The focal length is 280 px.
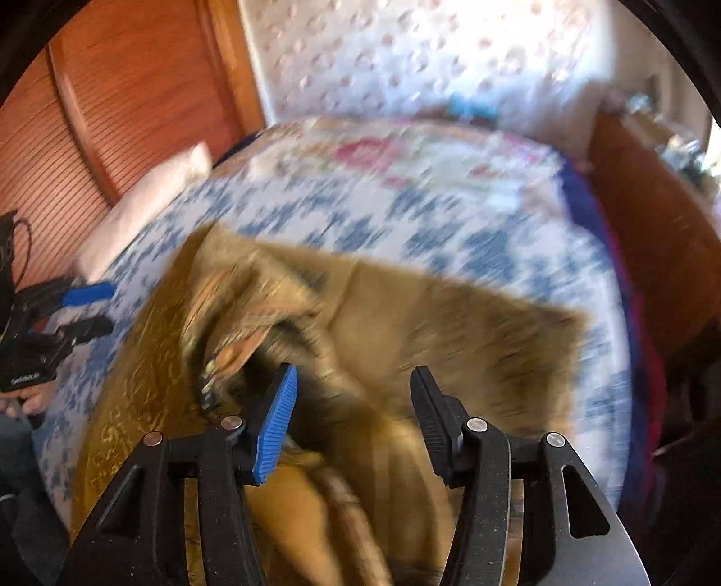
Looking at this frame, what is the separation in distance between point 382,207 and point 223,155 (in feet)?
3.728

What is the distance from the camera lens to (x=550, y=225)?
0.204 meters

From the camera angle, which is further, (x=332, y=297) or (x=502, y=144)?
(x=502, y=144)

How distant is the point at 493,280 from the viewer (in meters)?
0.179

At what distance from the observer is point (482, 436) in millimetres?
72

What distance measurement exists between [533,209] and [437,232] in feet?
2.071

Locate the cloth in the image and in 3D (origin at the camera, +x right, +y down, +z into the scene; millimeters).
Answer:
[406, 325], at (30, 15, 157)

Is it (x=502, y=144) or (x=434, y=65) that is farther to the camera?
(x=434, y=65)

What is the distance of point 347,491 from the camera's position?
0.101 meters

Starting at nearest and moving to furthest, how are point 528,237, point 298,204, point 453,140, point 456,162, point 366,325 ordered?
point 366,325
point 528,237
point 298,204
point 456,162
point 453,140

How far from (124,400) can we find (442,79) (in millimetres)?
1961

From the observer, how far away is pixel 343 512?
0.093 meters

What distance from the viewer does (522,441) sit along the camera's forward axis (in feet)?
0.236

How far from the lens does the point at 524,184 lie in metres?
0.707

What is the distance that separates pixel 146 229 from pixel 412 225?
0.349 m

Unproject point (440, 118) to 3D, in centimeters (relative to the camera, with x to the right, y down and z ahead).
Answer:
(57.3, -118.8, 149.3)

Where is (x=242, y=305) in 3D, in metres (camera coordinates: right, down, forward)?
(-0.056, 0.004, 0.132)

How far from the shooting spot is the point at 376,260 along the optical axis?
204mm

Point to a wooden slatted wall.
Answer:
(90, 113)
